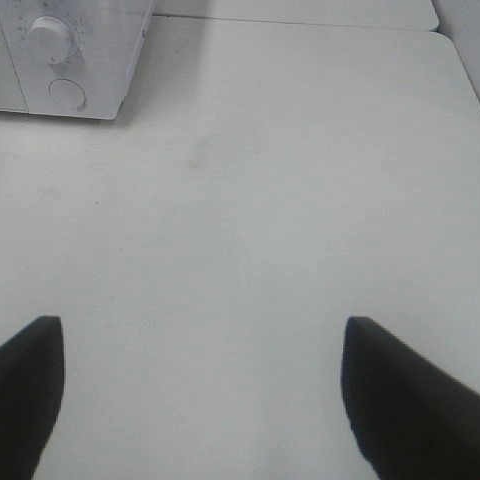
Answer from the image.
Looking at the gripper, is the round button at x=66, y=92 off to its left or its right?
I'd say left.
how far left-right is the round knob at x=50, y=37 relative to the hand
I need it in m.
Best guess: 0.125 metres to the left.
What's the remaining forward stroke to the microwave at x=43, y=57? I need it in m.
Approximately 0.374 metres.
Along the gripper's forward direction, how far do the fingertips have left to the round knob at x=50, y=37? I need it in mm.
About 363 millimetres, forward only.
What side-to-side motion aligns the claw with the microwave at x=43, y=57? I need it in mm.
Best guess: 136 millimetres to the left.
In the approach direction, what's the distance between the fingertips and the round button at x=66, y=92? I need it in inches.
Still 16.2 inches.
